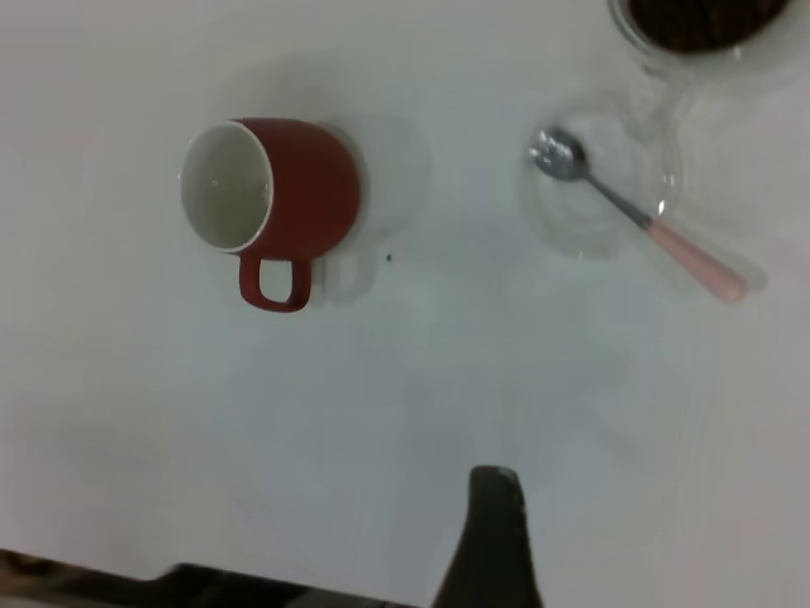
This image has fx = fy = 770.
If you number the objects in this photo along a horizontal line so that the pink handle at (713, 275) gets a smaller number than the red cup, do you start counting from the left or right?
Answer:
Right.
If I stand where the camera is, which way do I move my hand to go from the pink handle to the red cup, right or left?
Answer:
Left.
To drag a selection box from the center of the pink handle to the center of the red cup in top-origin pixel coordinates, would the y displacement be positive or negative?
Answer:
Negative.
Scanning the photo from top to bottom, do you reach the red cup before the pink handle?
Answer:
Yes.
